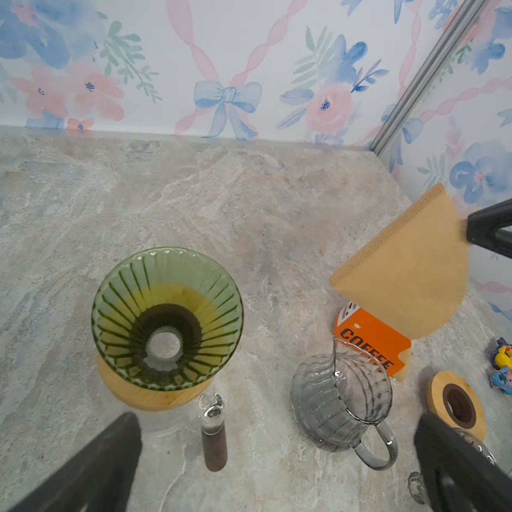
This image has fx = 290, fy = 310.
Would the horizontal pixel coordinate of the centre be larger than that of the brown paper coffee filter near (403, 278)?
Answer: no
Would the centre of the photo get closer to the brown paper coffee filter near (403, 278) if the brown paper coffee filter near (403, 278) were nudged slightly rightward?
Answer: no
